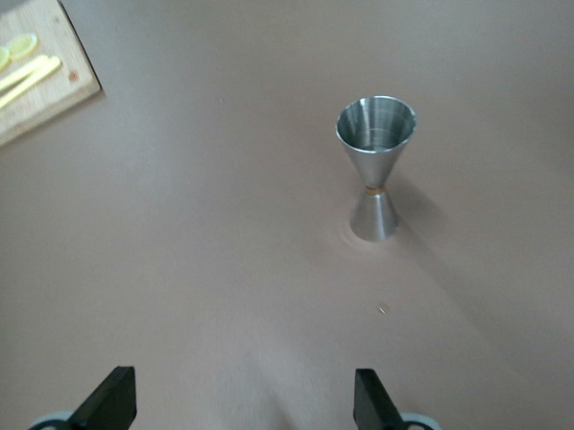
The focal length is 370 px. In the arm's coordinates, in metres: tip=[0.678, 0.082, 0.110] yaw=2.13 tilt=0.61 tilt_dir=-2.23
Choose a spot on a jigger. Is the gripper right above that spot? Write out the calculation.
Jigger: pixel (374, 129)
Going straight down, the gripper lands at: (294, 394)
Gap right in the picture ≈ 0.078 m
Gap up in the picture ≈ 0.165 m
Picture right, in the arm's axes = (cos(yaw), sin(yaw)) = (cos(2.13), sin(2.13)) = (-0.531, 0.848)
Picture up, in the arm's axes = (-sin(yaw), cos(yaw)) = (-0.848, -0.531)
Move = gap right × picture right + gap up × picture up = 0.078 × (-0.531, 0.848) + 0.165 × (-0.848, -0.531) = (-0.181, -0.021) m
New position = tip + move = (0.678, 0.082) + (-0.181, -0.021) = (0.497, 0.061) m
Distance to move = √((-0.181)² + (-0.021)²) = 0.182 m
Lined up (within 0.02 m)? 0.182 ≥ 0.02, so no
